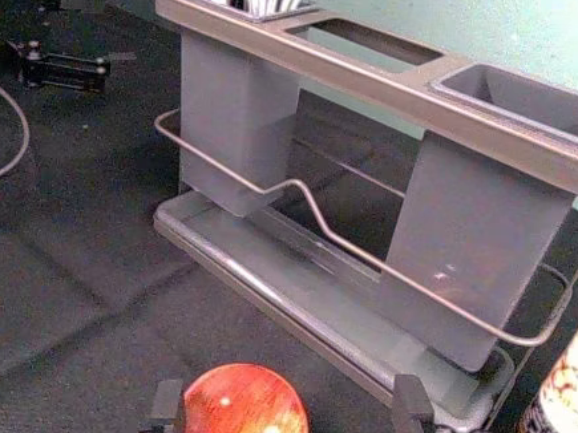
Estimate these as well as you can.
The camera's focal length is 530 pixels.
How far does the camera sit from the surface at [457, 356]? From the lens, the surface at [457, 356] is about 251 mm away.
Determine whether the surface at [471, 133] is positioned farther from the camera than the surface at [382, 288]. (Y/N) N
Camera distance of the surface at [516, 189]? The surface at [516, 189] has a depth from the camera of 199 mm.
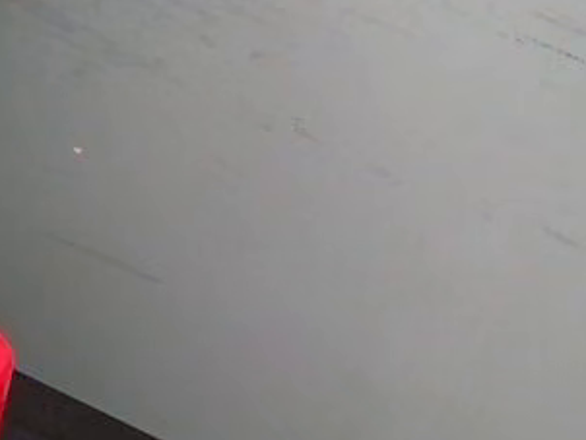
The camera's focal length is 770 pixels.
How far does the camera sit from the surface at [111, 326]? From the lens, the surface at [111, 326] is about 735 mm away.
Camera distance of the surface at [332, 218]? The surface at [332, 218] has a depth from the camera of 664 mm.
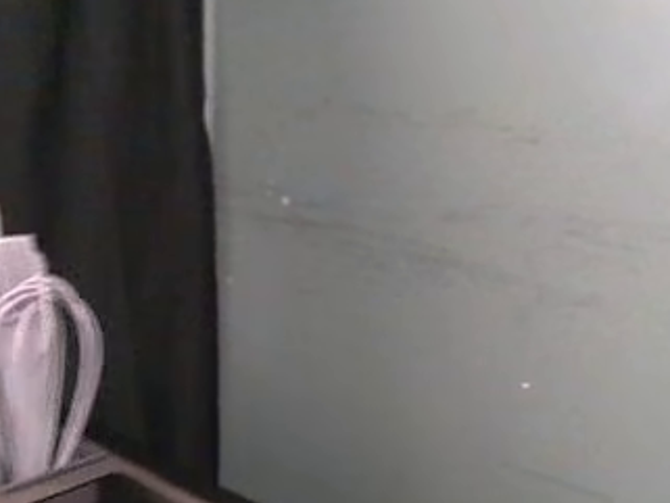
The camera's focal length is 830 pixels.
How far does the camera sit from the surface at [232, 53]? From the lens, the surface at [232, 53] is about 969 mm away.
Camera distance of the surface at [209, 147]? The surface at [209, 147] has a depth from the camera of 990 mm.
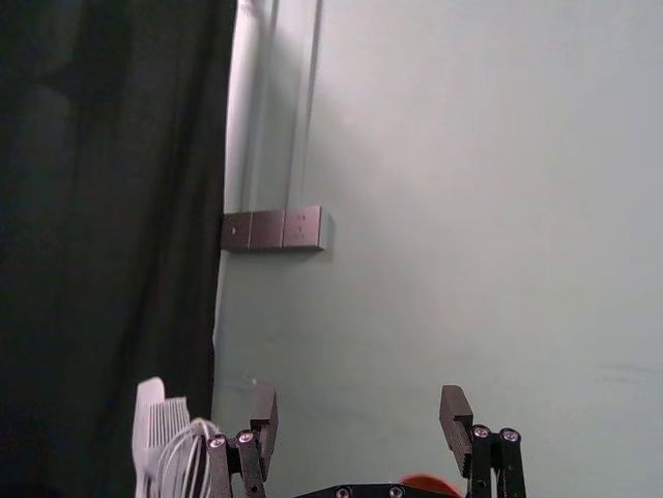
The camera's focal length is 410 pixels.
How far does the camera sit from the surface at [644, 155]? From the lens, the surface at [644, 155] is about 654 mm away.
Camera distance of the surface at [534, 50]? The surface at [534, 50] has a depth from the camera of 763 mm.
